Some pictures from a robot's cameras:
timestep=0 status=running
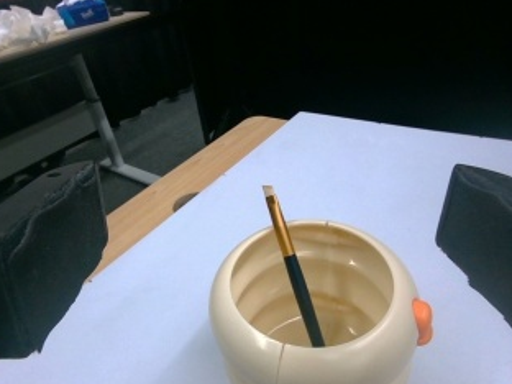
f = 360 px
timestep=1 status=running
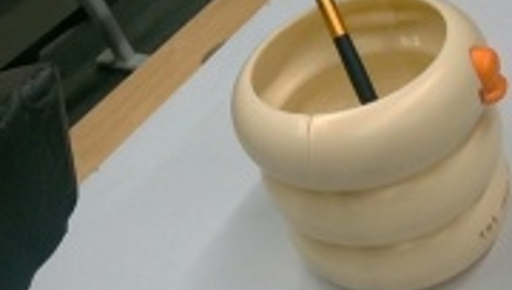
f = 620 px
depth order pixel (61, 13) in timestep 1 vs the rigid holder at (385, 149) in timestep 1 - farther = pixel (61, 13) in timestep 1
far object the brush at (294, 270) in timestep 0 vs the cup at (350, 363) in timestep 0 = the brush
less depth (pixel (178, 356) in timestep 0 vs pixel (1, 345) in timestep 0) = pixel (1, 345) in timestep 0
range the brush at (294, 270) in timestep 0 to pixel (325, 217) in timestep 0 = 18.6 cm
